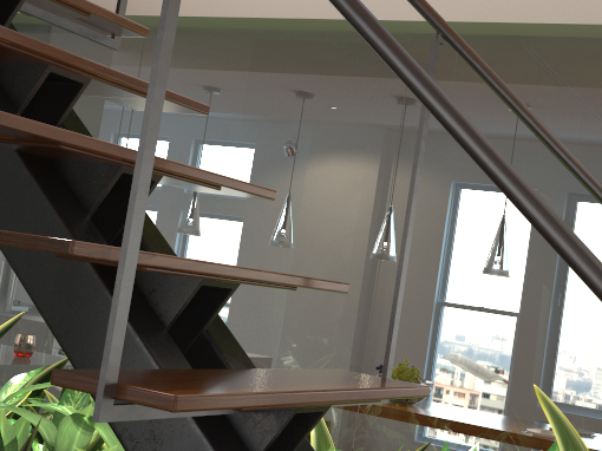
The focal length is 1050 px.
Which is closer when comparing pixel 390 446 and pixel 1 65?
pixel 1 65

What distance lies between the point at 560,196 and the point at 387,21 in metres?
0.85

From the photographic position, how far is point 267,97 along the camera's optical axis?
3.95 metres

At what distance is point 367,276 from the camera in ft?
12.0

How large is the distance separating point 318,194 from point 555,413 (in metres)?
1.35

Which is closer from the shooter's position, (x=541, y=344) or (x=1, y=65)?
(x=1, y=65)

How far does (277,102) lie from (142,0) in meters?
0.70

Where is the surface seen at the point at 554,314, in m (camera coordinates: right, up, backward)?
(0.81, -0.29, -3.30)

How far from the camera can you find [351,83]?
378cm

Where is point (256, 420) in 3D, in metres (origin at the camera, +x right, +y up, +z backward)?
(-0.07, -0.29, -1.59)

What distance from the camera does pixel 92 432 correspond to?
2.79m

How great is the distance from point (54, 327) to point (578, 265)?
97cm

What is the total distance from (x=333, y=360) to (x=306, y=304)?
0.23 metres

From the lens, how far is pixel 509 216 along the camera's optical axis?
3411 millimetres

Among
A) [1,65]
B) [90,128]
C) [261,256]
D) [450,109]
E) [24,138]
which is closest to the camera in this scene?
[450,109]

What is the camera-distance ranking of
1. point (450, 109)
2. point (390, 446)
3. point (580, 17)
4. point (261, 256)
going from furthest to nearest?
point (261, 256)
point (390, 446)
point (580, 17)
point (450, 109)

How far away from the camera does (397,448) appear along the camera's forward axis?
11.5 feet

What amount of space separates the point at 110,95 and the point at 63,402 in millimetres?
901

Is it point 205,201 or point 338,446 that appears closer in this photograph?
point 338,446

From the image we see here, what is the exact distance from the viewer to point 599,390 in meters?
3.19

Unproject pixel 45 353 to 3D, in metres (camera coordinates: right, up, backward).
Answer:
(-1.02, -0.52, -4.34)

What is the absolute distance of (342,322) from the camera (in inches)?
145

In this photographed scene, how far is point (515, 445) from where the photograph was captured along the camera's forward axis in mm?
3308
